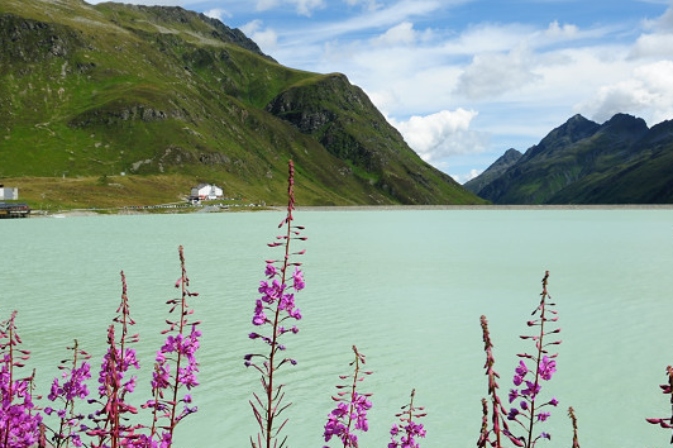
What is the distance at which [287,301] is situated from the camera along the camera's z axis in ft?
19.9

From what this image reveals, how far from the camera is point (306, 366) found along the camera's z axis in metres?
23.1

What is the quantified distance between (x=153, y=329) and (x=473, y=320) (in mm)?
16317

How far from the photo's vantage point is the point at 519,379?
20.6 feet

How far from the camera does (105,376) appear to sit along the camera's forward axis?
13.8 ft

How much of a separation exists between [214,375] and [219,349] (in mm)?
3378

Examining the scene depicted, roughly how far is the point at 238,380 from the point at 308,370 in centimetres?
274

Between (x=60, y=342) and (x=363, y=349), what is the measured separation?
40.8ft

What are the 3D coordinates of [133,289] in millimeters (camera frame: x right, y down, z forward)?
(-13031, 4281, 39905)

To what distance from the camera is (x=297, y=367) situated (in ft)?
75.1

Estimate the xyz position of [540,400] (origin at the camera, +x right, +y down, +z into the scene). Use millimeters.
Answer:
(6286, 5472, 19019)

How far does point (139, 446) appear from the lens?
15.4 feet

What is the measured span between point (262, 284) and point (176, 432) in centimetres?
1267

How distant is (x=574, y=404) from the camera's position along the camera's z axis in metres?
20.1

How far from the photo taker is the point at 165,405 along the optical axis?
18.6 feet

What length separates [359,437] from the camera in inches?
671

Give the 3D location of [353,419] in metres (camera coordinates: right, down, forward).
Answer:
(0.19, 2.19, 6.86)
